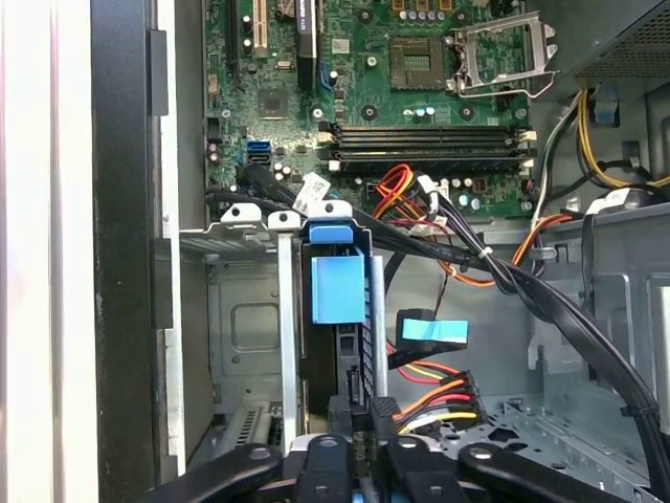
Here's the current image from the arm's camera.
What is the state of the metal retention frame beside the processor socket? Open
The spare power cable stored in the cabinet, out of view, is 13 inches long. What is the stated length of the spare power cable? The spare power cable is stated to be 13 inches long.
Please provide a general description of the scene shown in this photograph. The photograph shows the interior of a desktop computer, with a green motherboard at the top and a bay holding a component with bright blue plastic parts near the centre. Bundles of black, red, orange and yellow cables run through the interior. A black gripper extends into view from the bottom edge.
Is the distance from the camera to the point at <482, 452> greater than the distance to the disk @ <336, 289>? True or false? false
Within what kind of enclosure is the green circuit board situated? It is situated inside a grey metal computer case.
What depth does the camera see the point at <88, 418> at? It's roughly 30 centimetres from the lens.
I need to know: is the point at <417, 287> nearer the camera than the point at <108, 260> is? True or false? false
